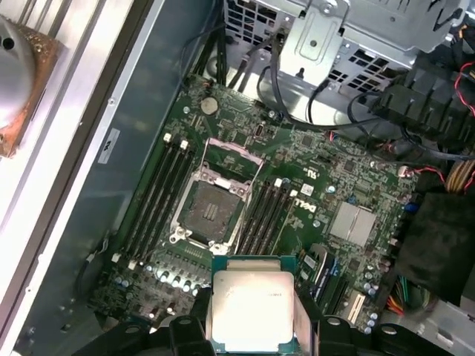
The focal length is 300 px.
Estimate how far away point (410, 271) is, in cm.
29.8
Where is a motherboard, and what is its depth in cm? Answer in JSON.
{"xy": [236, 182], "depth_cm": 33.8}
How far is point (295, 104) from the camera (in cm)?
36.7
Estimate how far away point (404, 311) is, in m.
0.302
